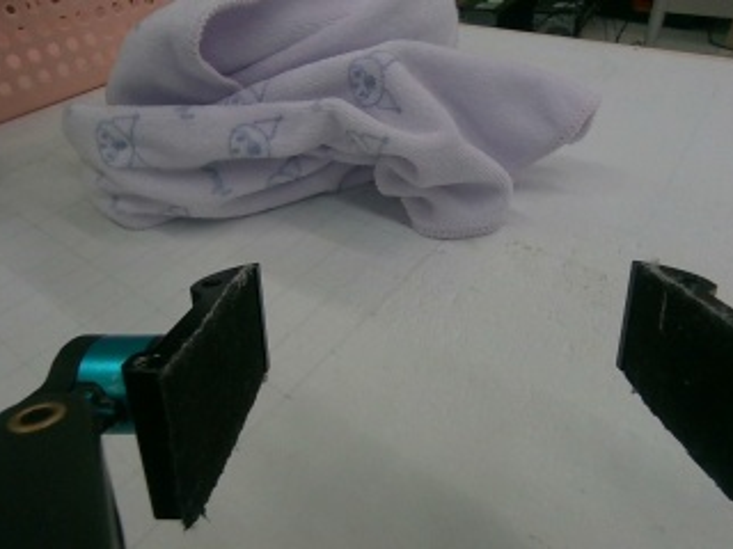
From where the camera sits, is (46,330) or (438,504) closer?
(438,504)

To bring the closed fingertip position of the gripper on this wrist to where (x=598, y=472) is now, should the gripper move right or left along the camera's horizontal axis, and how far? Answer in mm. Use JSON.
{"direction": "right", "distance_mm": 55}

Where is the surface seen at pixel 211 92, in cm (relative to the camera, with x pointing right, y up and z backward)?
(-7.4, 8.8, -24.2)

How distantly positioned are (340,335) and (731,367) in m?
0.142

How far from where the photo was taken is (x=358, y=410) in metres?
0.169

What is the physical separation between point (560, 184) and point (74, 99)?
389 mm

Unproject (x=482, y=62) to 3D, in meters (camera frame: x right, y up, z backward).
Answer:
(0.053, 0.097, -0.224)

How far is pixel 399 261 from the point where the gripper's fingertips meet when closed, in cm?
11.3

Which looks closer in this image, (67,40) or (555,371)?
(555,371)

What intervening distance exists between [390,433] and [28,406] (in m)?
0.113

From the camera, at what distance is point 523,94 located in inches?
8.86

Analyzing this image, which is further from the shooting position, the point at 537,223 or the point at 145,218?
the point at 145,218

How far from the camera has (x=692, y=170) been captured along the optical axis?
257 mm

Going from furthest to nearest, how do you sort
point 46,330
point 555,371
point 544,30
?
1. point 544,30
2. point 46,330
3. point 555,371

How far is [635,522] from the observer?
0.133m

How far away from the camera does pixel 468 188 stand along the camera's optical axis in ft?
0.753

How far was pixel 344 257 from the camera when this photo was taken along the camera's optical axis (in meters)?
0.230

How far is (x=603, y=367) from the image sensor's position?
171 millimetres

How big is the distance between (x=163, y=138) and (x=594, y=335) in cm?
20.6

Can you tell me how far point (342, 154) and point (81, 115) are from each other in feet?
0.407

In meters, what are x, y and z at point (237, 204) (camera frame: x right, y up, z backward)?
(-0.066, 0.036, -0.260)

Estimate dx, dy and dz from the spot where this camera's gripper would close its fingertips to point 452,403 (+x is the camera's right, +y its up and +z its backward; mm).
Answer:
(15, -35, -55)

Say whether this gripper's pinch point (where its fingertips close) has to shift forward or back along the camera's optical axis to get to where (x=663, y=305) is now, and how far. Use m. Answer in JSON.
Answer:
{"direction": "back", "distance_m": 0.027}

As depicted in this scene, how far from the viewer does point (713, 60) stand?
36.7cm

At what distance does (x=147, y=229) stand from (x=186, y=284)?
0.057 metres

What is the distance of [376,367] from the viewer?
0.181m

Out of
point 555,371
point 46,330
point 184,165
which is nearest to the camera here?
point 555,371
